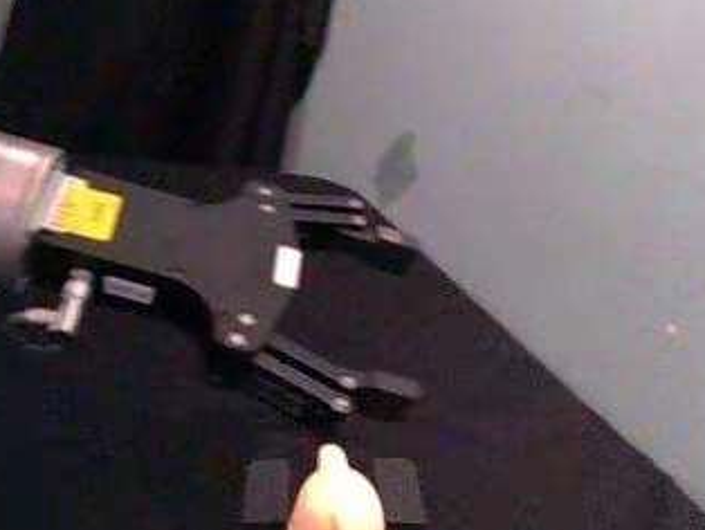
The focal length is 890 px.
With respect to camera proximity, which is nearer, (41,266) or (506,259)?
(41,266)

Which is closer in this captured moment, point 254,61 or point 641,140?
point 641,140

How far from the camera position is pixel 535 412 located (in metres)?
0.559

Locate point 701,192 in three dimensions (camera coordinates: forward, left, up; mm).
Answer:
(520, -199, 43)

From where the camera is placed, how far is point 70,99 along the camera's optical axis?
887mm

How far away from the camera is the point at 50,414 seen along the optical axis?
0.432 meters

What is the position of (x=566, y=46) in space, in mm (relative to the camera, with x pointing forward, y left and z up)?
(619, -149, 153)

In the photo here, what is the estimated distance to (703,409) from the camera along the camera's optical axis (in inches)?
20.40

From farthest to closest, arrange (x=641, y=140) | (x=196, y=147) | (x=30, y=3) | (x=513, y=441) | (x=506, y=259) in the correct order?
(x=196, y=147) → (x=30, y=3) → (x=506, y=259) → (x=641, y=140) → (x=513, y=441)

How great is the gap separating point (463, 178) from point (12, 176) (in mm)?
468

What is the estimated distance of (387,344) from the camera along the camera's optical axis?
593 mm

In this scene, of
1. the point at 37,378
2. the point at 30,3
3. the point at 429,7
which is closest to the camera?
the point at 37,378

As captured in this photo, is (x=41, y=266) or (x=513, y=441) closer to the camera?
(x=41, y=266)

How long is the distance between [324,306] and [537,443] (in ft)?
0.573

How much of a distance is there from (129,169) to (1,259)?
1.628 ft

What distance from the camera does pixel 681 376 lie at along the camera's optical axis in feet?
1.747

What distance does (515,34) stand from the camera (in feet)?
2.190

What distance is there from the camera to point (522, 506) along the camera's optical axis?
467mm

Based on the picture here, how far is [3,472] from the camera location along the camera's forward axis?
1.264ft

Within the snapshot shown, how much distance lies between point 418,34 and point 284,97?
0.766 ft

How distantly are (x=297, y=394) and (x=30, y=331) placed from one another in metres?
0.098

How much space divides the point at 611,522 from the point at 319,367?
0.774 ft

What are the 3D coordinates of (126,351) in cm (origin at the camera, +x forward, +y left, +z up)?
(50.1, 12.9, -4.9)
